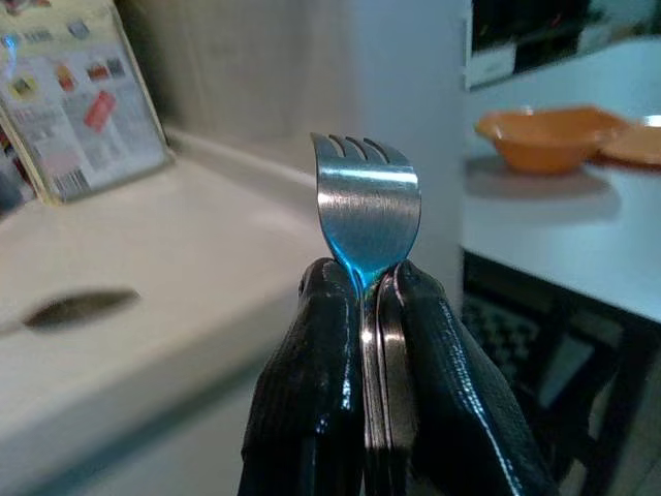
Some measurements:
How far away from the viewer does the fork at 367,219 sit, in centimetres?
Approximately 11.1 centimetres.

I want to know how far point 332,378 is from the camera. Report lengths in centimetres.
It's 6.0 centimetres away.

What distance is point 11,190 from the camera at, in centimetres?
Close to 47.5 centimetres.

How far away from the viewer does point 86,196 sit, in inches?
About 18.1 inches from the camera.

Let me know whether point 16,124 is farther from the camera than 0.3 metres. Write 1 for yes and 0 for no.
1

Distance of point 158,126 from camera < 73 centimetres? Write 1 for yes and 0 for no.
1

